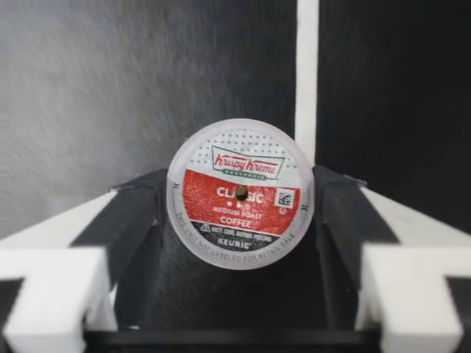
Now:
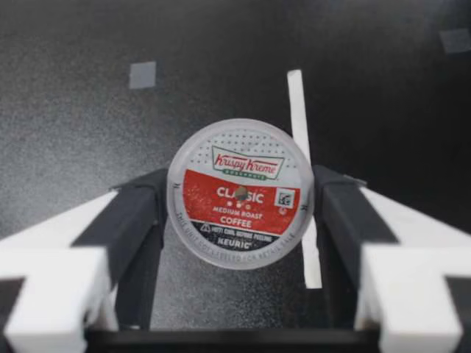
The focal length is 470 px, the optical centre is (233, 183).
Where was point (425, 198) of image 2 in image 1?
[463, 91]
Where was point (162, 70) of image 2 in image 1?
out of view
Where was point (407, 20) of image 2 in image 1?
out of view
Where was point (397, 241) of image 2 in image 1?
on the gripper
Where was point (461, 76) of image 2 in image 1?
out of view
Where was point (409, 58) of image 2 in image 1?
out of view
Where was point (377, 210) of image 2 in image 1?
on the gripper
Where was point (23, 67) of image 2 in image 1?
out of view
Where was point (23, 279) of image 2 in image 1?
on the gripper
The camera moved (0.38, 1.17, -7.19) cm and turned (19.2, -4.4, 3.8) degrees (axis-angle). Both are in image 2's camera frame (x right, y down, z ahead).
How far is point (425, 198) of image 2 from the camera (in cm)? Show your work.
Match in image 1: (463, 91)
Lens distortion: small
With the camera's turn undone = (463, 91) rotated by (-19.2, 4.4, -3.8) degrees = (504, 233)
Disparity in x = 504 - 425 = 79 px
Pixels from centre = 504 - 233 = 271 px
Depth = (focal length * move right - pixels from centre * move ahead) / disparity = (470 * 0.38 - 271 * (-7.19)) / 79 = (178.6 - (-1948.49)) / 79 = 2127.09 / 79 = 26.9 cm
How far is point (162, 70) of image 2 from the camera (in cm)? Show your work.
Match in image 1: out of view, so can't triangulate
Estimated depth ≈ 33.5 cm
